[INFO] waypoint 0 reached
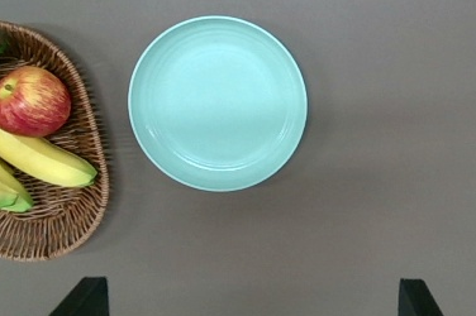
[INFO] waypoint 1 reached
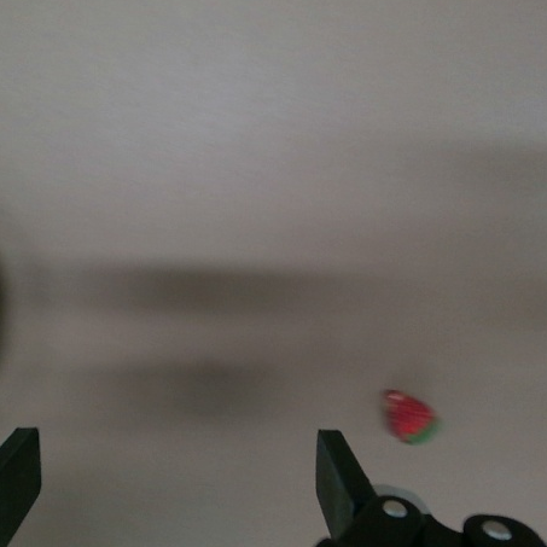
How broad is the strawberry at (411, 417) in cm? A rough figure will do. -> around 4 centimetres
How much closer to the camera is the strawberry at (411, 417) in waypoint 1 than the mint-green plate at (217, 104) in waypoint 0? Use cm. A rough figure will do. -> 25 centimetres
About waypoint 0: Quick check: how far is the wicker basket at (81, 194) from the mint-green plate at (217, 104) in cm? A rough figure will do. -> around 19 centimetres
